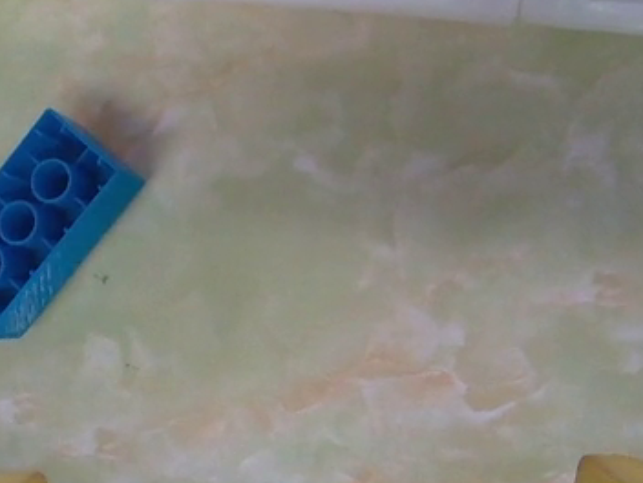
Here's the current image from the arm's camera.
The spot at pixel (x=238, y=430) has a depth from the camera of 21 cm.
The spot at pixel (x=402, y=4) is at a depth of 19 cm.
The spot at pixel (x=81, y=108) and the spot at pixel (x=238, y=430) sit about 12 cm from each other.
